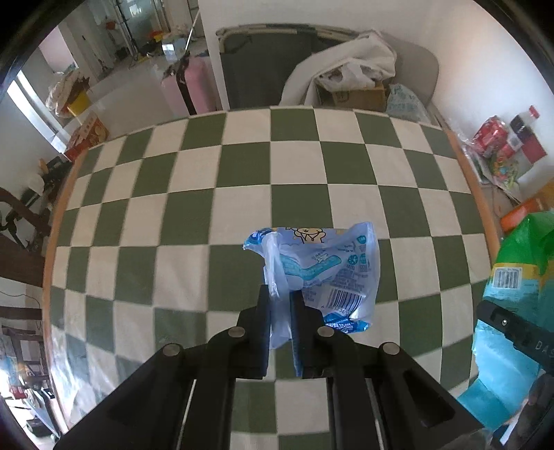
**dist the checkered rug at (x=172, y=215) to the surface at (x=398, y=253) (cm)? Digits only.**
30.2

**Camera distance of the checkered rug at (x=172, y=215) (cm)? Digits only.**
26.1

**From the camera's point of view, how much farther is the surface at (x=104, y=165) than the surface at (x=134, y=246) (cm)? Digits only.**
5.5

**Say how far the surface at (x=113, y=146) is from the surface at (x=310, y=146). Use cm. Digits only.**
40.4

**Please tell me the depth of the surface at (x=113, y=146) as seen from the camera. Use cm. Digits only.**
31.9

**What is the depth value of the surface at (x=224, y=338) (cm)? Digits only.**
7.2

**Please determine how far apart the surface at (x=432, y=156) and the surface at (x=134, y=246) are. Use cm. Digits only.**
51.4

